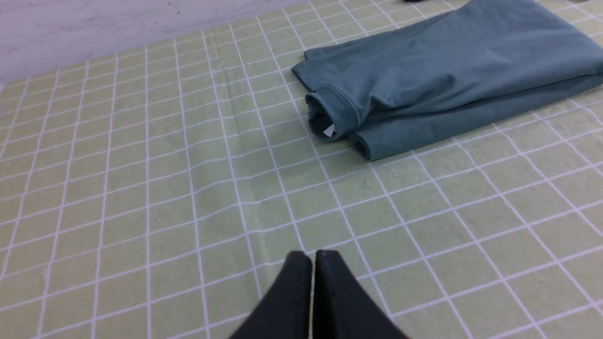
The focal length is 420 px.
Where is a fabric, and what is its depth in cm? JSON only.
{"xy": [419, 83], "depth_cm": 45.1}
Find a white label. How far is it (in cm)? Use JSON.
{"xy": [330, 131], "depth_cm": 44.2}
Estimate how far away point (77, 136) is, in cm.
55.5
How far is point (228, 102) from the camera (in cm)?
56.3
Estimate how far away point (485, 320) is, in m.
0.318
